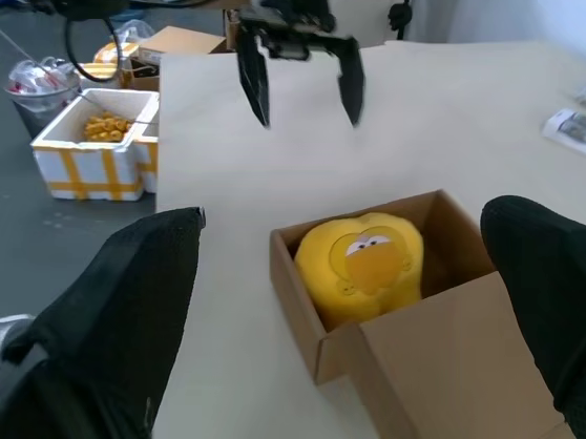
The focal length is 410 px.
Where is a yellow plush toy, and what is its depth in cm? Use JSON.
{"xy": [360, 265], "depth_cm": 26.8}
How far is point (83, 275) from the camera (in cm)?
6.3
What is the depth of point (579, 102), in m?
0.672
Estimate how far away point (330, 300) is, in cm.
26.3
